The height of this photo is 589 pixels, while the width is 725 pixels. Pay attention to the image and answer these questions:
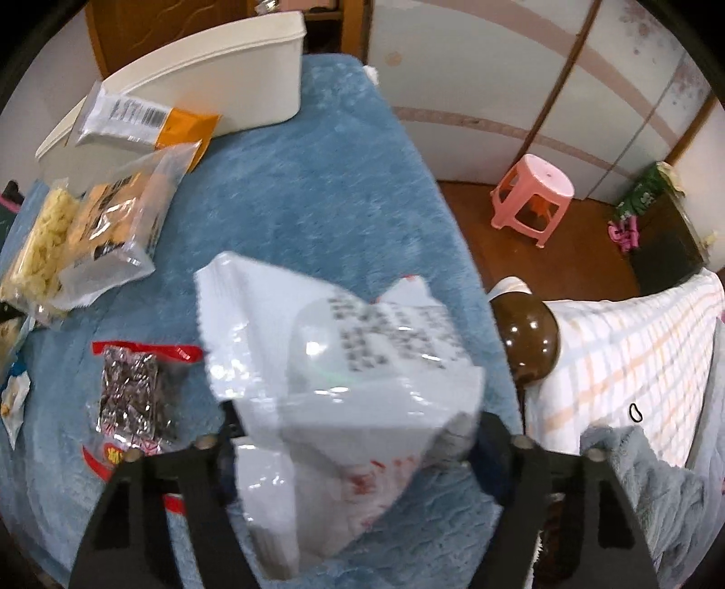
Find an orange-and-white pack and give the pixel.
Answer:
[145,121]

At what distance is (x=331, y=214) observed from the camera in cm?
15.7

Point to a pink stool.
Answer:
(530, 199)

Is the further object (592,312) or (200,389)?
(592,312)

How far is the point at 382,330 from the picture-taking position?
9.0 centimetres

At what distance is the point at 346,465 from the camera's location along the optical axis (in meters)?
0.077

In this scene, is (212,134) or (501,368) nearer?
(501,368)

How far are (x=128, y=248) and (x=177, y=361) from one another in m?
0.065

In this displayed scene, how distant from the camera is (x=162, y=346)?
102 millimetres

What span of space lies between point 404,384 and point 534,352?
0.243 metres

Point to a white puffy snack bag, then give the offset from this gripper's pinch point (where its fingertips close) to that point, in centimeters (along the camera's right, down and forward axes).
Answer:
[345, 390], offset (-0.6, -1.4, -5.3)

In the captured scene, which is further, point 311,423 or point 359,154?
point 359,154

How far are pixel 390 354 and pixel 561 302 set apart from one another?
0.486 metres

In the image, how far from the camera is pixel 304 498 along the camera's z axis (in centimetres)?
7.1

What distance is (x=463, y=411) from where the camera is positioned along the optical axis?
0.260ft

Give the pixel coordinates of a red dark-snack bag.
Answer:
[131,398]

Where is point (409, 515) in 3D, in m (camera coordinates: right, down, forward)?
(0.021, 0.093, 0.100)

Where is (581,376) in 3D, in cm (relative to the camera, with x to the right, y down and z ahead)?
(29.7, 8.7, 28.3)

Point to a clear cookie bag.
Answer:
[113,227]

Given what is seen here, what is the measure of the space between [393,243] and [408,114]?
0.925 meters

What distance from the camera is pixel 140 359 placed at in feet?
0.320

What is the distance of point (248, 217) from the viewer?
152 mm
